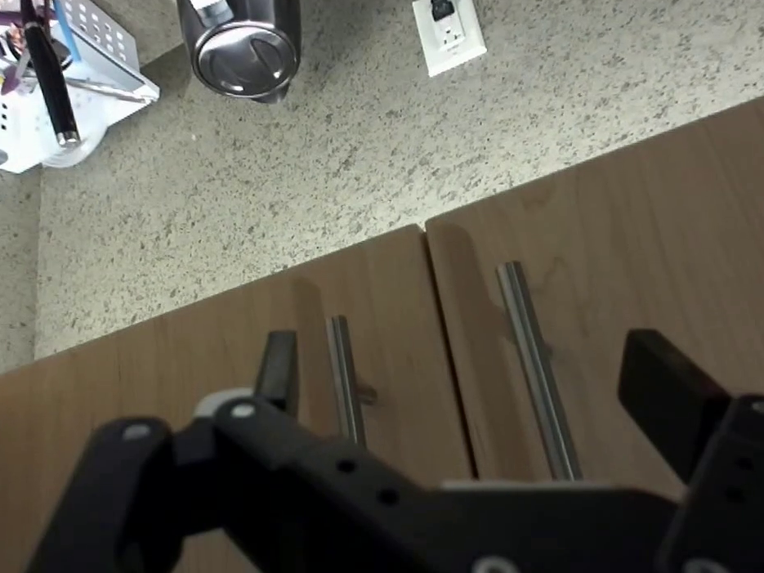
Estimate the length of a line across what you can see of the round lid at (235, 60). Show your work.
Physical size ≈ 10.9 cm
Endpoints: (198, 60), (297, 60)
Apparent size = 297 - 198 = 99 px
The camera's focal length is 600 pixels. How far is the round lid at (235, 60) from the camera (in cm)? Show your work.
Depth = focal length * physical size / apparent size = 600 * 10.9 / 99 = 66.1 cm
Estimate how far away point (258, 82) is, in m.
0.699
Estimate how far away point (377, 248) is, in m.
0.340
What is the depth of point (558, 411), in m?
0.248
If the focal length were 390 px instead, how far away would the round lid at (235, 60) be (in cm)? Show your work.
Depth = focal length * physical size / apparent size = 390 * 10.9 / 99 = 42.9 cm
